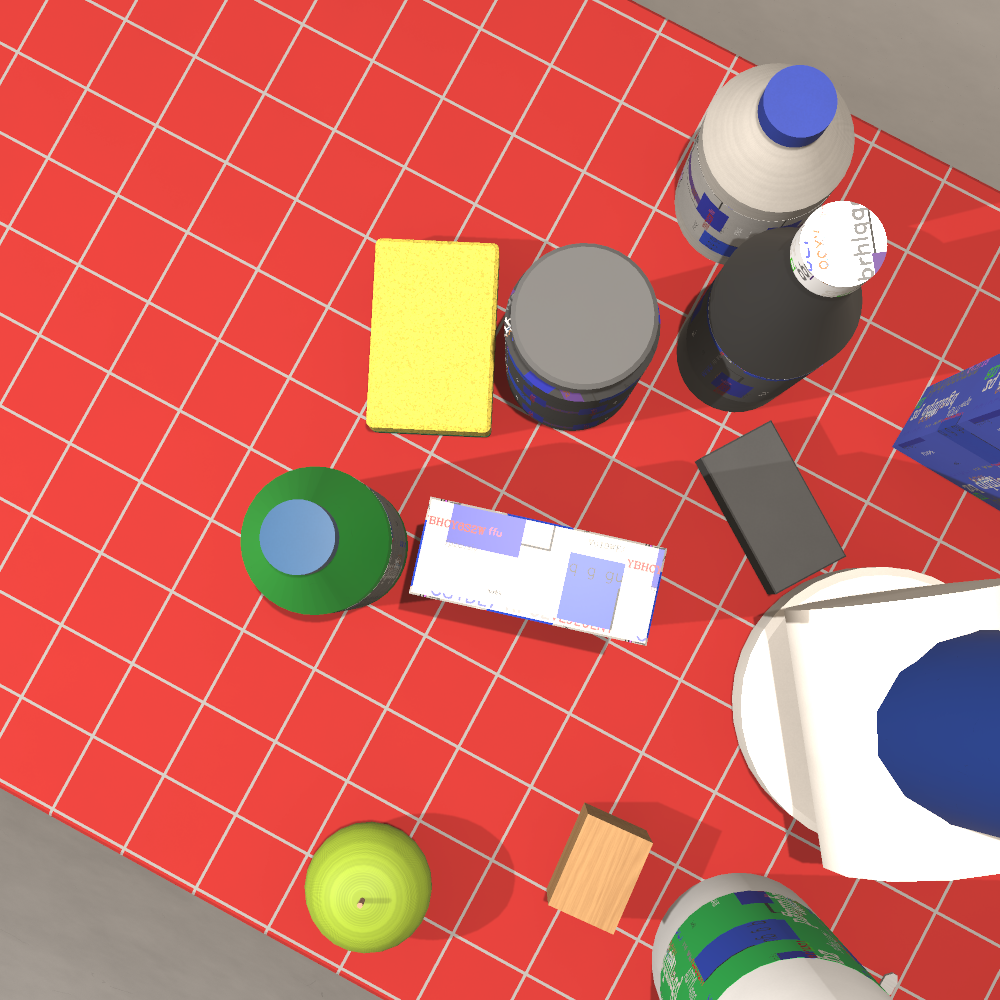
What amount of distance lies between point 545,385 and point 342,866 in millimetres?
244

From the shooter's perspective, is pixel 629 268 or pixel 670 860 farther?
pixel 670 860

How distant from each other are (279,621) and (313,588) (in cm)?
13.3

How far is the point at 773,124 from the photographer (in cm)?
55.7

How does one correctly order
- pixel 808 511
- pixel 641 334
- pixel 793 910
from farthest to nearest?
pixel 808 511 → pixel 793 910 → pixel 641 334

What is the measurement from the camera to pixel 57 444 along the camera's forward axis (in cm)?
70.5

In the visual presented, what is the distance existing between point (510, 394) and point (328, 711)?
0.185 meters

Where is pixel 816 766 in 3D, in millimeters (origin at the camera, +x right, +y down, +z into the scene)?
(135, 114, 588)

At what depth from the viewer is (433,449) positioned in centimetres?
70.3

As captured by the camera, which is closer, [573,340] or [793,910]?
[573,340]

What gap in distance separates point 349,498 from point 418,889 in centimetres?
19.6

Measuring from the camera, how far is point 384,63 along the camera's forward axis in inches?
28.13

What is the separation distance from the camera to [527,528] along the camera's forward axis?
523 millimetres

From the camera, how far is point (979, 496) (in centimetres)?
69.3

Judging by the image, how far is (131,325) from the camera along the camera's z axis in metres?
0.708

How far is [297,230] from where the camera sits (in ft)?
2.329

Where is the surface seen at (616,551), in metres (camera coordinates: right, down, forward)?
(0.044, 0.020, 0.522)
